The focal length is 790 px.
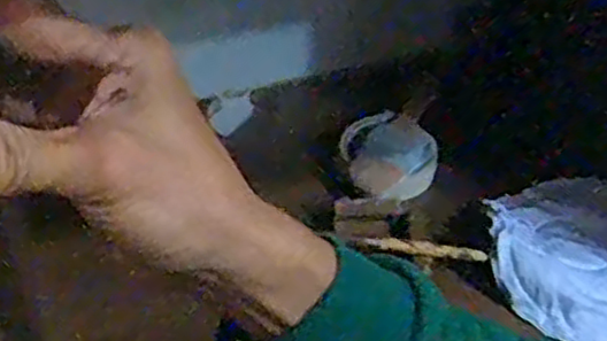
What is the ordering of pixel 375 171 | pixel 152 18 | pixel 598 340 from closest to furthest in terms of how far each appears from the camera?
pixel 598 340 → pixel 375 171 → pixel 152 18

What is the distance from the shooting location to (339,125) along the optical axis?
2.333 feet

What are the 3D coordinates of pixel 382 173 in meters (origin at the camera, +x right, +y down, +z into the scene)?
(0.067, 0.003, 0.682)

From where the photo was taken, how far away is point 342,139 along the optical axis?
2.307 ft

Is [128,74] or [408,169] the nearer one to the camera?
[128,74]

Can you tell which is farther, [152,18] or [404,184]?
[152,18]

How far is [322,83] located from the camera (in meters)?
0.77

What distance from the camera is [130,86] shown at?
0.27m

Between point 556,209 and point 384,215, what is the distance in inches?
5.39

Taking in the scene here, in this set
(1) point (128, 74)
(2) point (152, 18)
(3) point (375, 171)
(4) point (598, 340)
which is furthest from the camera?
(2) point (152, 18)

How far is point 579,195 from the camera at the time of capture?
0.64 metres

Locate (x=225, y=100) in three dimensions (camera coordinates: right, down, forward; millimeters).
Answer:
(-79, -72, 800)

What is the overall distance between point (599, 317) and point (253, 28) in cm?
38.9

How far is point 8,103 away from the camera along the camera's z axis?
0.30 metres

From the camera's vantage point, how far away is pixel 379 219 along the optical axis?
25.56 inches

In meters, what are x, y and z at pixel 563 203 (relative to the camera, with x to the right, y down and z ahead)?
(0.207, 0.026, 0.644)

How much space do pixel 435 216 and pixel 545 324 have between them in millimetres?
115

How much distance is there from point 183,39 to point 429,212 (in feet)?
1.00

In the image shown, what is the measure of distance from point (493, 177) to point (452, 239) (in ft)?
0.23

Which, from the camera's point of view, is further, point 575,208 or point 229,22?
point 229,22

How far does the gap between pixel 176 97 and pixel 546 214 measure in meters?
0.44

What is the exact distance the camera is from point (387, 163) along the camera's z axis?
689 millimetres

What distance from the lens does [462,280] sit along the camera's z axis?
63.1 centimetres
